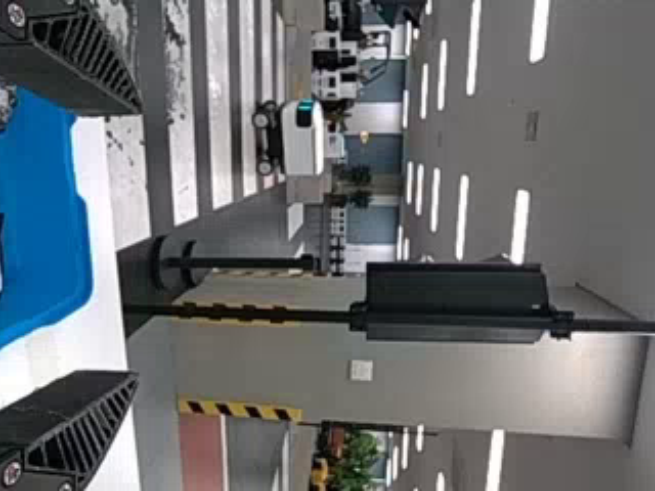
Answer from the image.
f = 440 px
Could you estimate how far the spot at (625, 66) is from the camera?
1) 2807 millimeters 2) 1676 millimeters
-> 1
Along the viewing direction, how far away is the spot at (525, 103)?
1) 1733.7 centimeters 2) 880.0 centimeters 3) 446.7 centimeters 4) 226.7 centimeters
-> 3
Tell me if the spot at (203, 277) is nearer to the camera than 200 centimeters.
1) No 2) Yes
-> 1
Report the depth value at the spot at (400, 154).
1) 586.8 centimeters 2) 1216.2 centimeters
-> 2
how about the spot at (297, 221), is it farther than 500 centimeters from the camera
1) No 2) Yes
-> 2
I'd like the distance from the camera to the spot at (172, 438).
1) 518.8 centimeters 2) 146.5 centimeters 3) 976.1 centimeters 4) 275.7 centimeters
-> 4
